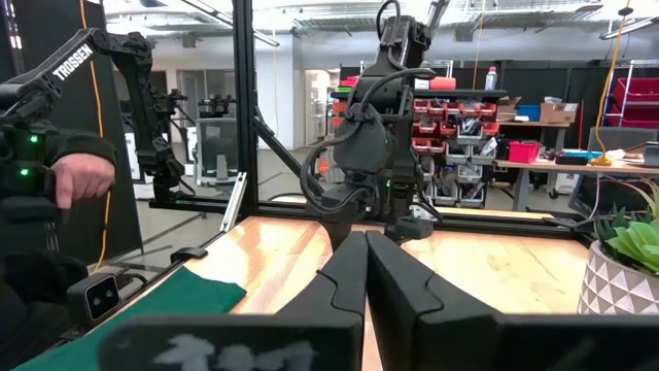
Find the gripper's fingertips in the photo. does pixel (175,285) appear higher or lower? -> lower
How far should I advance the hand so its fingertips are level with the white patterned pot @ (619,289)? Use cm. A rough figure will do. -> 15 cm
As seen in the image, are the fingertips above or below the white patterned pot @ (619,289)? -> above
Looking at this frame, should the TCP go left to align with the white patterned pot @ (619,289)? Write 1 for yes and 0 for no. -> 0
